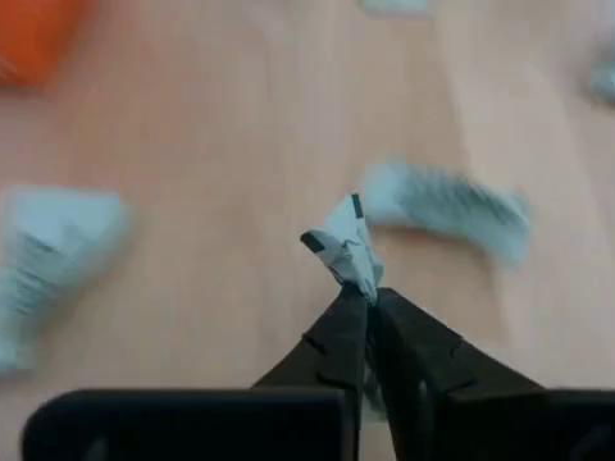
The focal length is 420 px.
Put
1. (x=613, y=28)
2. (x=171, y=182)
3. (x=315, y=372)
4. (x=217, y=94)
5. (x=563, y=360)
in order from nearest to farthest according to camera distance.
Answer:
(x=315, y=372), (x=563, y=360), (x=171, y=182), (x=217, y=94), (x=613, y=28)

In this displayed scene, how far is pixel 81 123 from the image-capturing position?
15.8 cm

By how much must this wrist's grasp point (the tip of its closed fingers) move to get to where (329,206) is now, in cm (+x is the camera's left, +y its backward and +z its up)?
(0.8, -3.7, 2.8)

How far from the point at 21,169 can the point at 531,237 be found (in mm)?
179

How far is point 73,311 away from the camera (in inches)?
4.83

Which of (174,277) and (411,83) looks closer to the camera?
(174,277)

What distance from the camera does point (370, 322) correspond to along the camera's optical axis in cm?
9.4

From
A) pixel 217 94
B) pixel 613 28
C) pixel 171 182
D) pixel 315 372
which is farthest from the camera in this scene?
pixel 613 28

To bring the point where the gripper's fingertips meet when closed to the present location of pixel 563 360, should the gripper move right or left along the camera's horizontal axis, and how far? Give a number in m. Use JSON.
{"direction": "right", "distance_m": 0.062}

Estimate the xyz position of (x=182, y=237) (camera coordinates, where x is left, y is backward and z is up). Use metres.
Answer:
(0.040, -0.136, -0.002)

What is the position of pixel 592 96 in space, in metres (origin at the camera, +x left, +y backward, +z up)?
(-0.129, -0.181, 0.061)

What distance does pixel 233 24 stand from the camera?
19.1cm

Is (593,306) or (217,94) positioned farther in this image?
(217,94)

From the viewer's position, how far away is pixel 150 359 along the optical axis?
11.7 centimetres

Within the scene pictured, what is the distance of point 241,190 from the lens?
0.481ft

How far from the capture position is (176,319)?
0.123 meters

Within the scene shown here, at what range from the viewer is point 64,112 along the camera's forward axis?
6.30 inches

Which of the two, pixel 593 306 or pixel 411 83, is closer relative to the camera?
pixel 593 306

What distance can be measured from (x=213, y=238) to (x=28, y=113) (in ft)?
0.294

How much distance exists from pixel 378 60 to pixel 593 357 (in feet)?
0.467

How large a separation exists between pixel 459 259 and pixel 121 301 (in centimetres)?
10.8

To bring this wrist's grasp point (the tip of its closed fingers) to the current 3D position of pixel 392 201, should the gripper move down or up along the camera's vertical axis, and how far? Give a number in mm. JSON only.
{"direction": "up", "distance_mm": 29}

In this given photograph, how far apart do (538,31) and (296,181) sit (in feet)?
0.509

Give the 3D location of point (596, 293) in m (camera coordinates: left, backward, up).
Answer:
(-0.097, -0.133, -0.021)

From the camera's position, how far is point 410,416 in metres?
0.073

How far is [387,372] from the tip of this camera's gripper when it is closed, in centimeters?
2.3

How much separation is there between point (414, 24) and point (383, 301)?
16.0 cm
